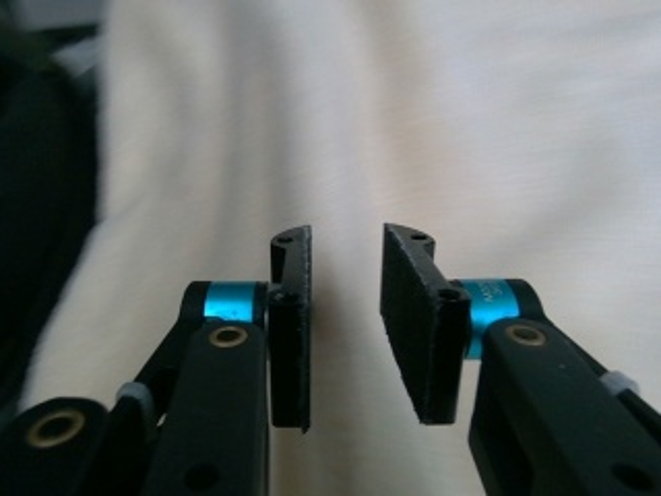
What's the depth of the point at (147, 401) in this frame?

6.3 cm

What's the depth of the point at (480, 91) in this frame?

21.3 cm

What's the depth of the point at (193, 203) in this frame?

20.1 cm

What's the depth of the point at (56, 323) in this frame?

19.0 cm

What's the depth of the point at (127, 246) in this frame?

20.3 cm

What's the depth of the point at (176, 160) in this frame?

21.8 cm

At what distance from the camera does the point at (195, 476) appear?

4.6 cm

